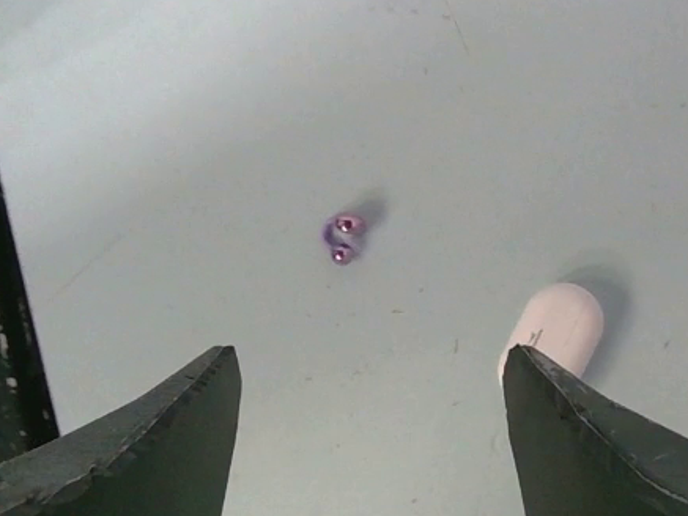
Quick one: depth of the shiny purple bud at (342, 235)? Answer: 38.8cm
How much more distant from the viewpoint is the point at (208, 132) than the point at (584, 219)? Answer: 6.7cm
Is it the point at (2, 58) or the point at (520, 139) that's farther from the camera? Answer: the point at (2, 58)
How far would I have to move to get from the shiny purple bud at (342, 235) to the point at (208, 132) in a straight line? Answer: 11.2cm
